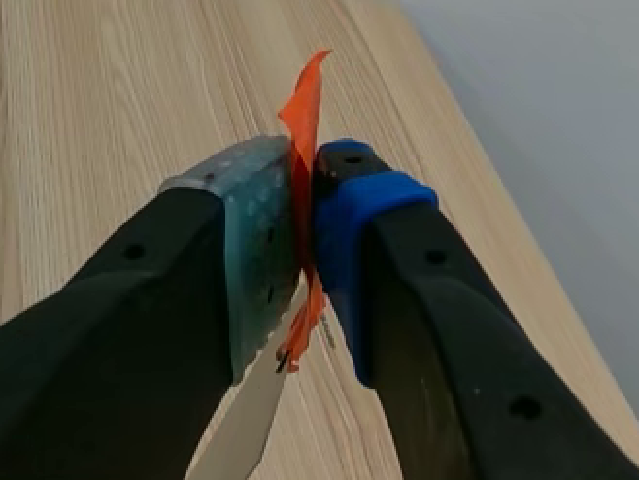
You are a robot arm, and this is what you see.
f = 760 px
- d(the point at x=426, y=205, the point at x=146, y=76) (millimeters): 533
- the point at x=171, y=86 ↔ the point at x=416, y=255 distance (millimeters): 539
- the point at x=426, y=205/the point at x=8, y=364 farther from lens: point at x=426, y=205
